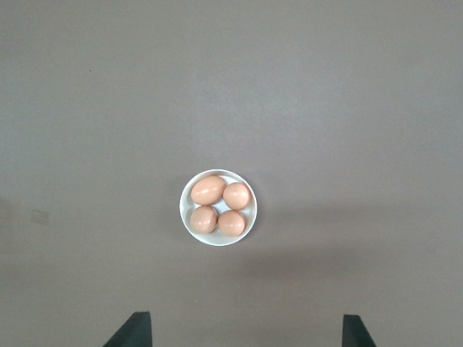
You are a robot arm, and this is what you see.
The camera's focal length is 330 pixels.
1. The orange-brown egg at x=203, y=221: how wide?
0.040 meters.
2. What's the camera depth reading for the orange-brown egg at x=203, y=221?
0.500 meters.
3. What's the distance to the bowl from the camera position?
0.513 meters.
